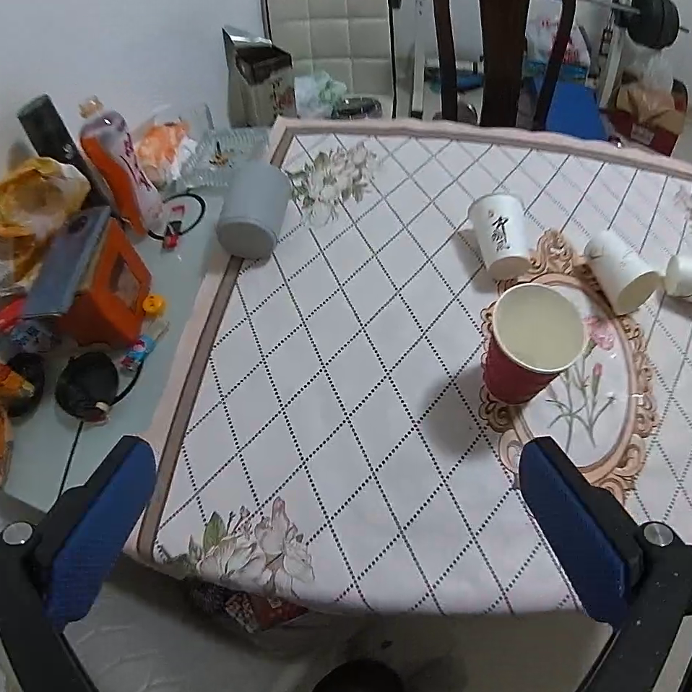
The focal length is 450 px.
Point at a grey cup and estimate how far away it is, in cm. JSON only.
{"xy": [253, 210], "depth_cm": 51.4}
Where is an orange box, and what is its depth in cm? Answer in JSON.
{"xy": [99, 282], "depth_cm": 43.8}
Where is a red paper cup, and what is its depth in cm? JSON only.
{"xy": [531, 342], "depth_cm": 35.7}
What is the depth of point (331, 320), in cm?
50.3
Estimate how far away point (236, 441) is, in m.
0.431
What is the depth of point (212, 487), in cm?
40.5
